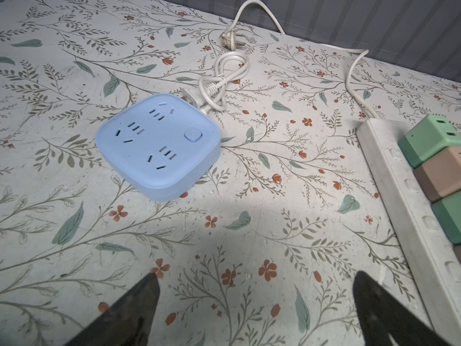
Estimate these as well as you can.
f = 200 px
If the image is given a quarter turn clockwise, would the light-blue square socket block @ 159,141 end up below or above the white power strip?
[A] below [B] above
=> B
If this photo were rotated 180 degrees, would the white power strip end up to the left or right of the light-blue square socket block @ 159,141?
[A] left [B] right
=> A
